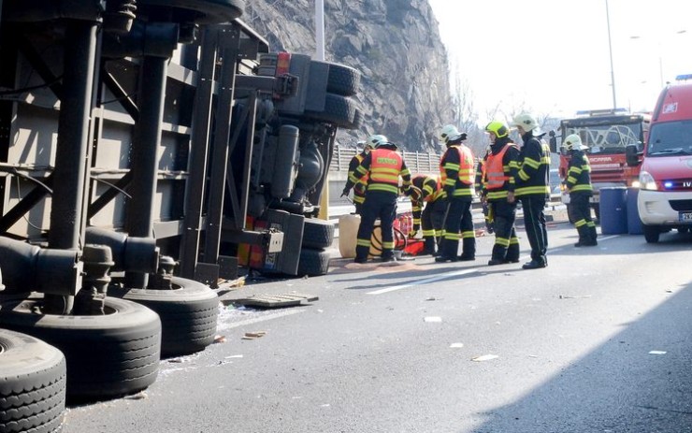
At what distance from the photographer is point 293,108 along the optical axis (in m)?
10.5

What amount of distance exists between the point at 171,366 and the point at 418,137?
57.5 m

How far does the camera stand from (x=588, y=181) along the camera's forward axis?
16.4 m

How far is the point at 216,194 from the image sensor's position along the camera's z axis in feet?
28.5

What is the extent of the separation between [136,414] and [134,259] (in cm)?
123

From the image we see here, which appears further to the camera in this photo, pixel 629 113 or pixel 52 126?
pixel 629 113

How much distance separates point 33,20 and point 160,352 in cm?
204

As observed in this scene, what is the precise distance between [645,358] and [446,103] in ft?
222

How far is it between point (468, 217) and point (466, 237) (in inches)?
11.4

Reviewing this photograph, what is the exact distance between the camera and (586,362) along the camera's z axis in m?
6.10

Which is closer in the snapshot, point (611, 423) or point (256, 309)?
point (611, 423)

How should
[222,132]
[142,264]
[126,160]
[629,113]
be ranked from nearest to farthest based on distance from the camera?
[142,264] < [126,160] < [222,132] < [629,113]

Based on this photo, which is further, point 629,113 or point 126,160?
point 629,113

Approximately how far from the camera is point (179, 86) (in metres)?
8.21

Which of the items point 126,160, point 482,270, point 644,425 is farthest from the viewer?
point 482,270

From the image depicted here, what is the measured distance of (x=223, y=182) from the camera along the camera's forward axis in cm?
869

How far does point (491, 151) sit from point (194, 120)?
245 inches

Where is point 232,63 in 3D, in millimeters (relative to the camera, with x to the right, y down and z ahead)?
(-1027, -1386, 8617)

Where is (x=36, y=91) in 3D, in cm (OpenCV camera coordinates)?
(-187, -76, 578)

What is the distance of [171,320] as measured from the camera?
19.9 ft

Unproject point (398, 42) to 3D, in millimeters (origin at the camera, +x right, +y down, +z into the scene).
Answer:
(3584, -11797, 64688)

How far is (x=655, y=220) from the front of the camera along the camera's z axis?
16.0 metres

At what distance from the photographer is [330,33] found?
192ft
